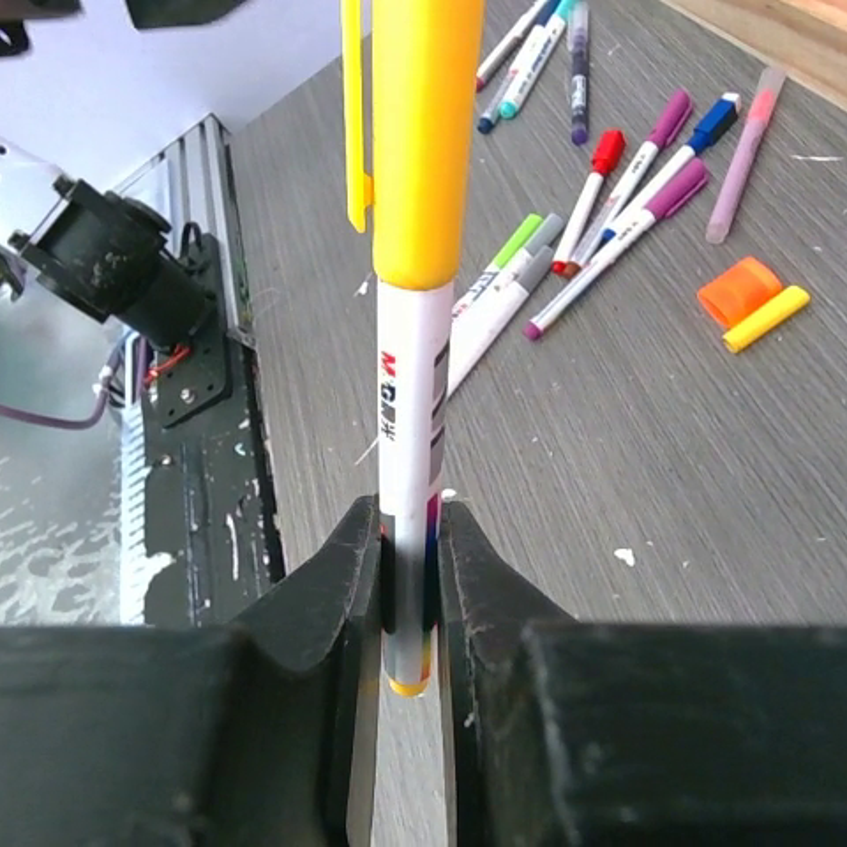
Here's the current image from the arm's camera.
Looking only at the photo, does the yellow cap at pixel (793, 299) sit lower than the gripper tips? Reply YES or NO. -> NO
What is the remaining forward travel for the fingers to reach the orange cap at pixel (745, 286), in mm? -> 194 millimetres
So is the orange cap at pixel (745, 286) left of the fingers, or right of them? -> Right
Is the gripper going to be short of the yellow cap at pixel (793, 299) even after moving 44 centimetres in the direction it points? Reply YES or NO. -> NO
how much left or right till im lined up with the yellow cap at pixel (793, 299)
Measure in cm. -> 18.1 centimetres right
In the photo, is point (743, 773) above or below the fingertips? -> Below
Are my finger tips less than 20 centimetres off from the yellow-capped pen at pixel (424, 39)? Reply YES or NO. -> YES
